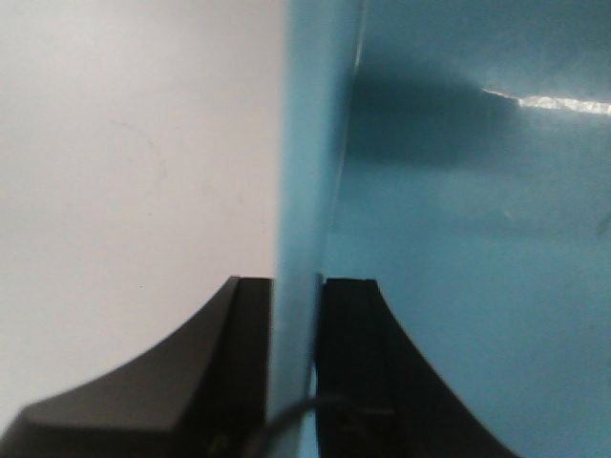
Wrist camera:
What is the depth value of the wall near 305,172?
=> 7.8 inches.
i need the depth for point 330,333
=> 3.5 inches.
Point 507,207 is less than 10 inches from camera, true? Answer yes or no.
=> Yes.
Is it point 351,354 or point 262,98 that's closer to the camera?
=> Point 351,354.
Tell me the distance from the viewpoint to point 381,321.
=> 3.8 inches.
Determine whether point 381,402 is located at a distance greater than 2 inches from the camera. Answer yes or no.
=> Yes.
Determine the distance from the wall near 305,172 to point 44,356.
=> 6.5 inches.
